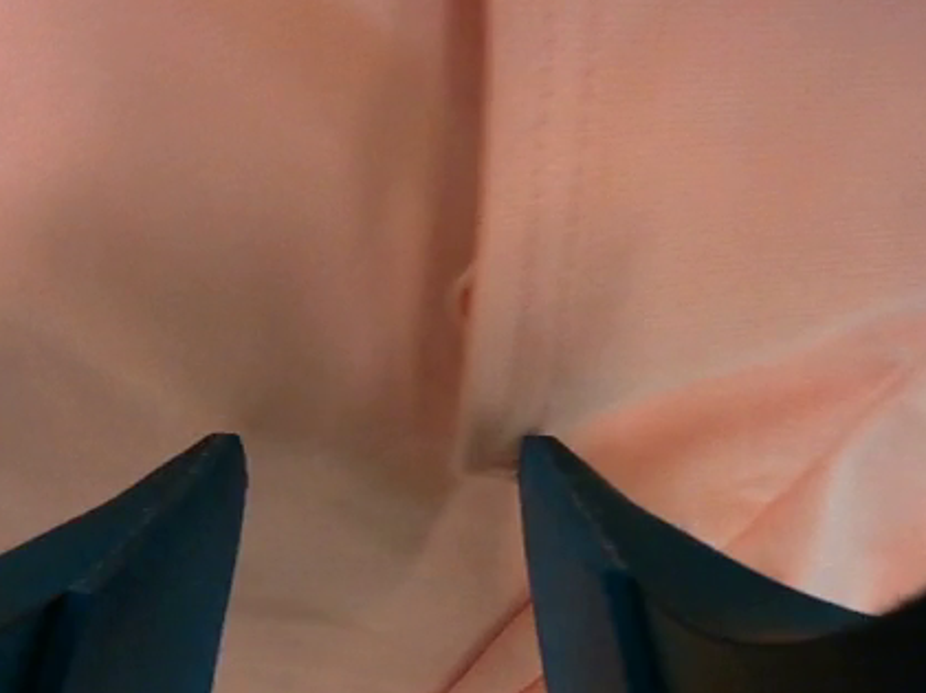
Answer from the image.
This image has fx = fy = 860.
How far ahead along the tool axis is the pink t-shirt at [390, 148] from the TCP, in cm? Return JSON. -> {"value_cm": 3}
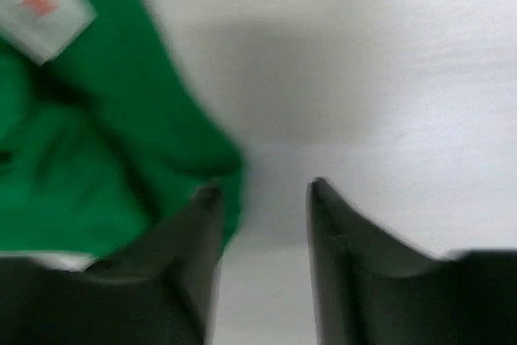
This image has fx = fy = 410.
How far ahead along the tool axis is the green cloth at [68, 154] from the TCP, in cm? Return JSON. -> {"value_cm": 3}
